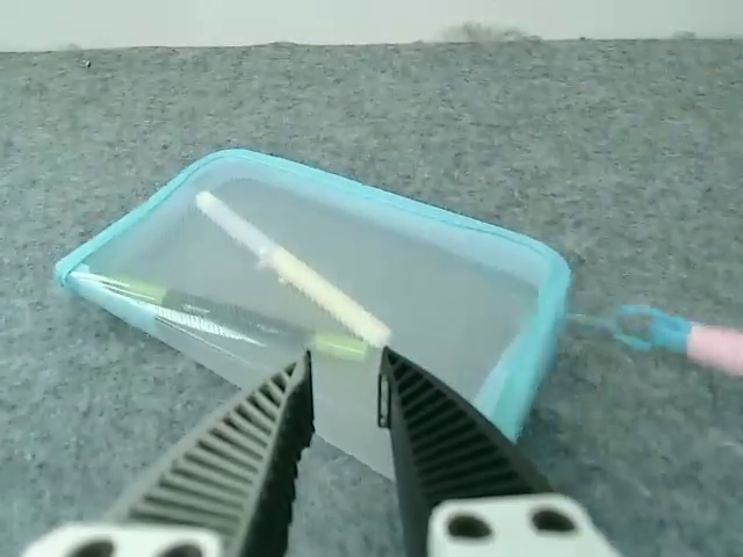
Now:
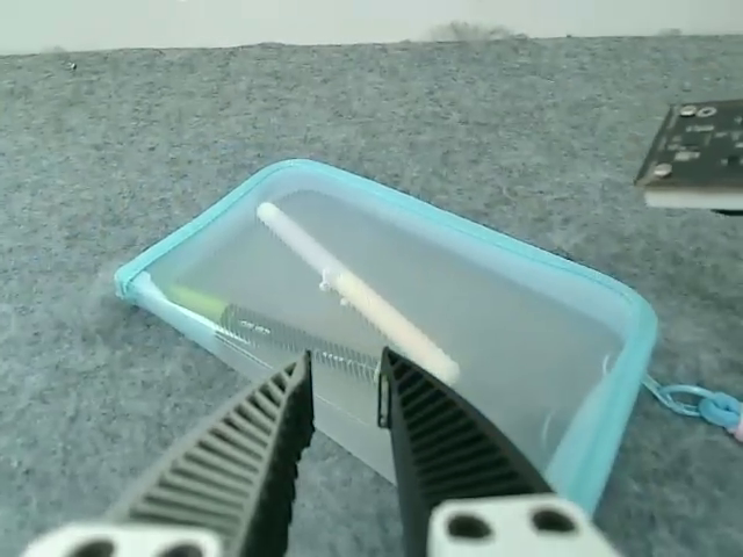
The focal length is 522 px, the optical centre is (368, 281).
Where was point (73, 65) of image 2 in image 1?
[88, 63]
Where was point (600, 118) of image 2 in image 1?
[614, 122]
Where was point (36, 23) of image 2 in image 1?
[51, 20]
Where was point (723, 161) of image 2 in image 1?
moved
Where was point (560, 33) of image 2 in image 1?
[573, 35]
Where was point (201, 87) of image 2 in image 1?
[214, 86]
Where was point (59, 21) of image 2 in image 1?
[74, 18]
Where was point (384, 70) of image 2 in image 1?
[397, 70]
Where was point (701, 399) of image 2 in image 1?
moved
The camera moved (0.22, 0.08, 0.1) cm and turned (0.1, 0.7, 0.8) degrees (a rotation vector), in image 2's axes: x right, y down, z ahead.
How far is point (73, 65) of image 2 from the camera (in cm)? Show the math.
In image 1: (88, 63)
Lens distortion: small
Without the rotation = (88, 63) rotated by (-0.1, -0.7, -0.8) degrees = (77, 67)
Disparity in x = 77 − 73 = 4 px, too small to triangulate
Estimated depth ≈ 34.2 cm
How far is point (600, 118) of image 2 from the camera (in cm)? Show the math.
In image 1: (614, 122)
Lens distortion: small
Without the rotation = (614, 122) rotated by (-0.1, -0.7, -0.8) degrees = (604, 121)
Disparity in x = 604 − 600 = 4 px, too small to triangulate
Estimated depth ≈ 28.8 cm
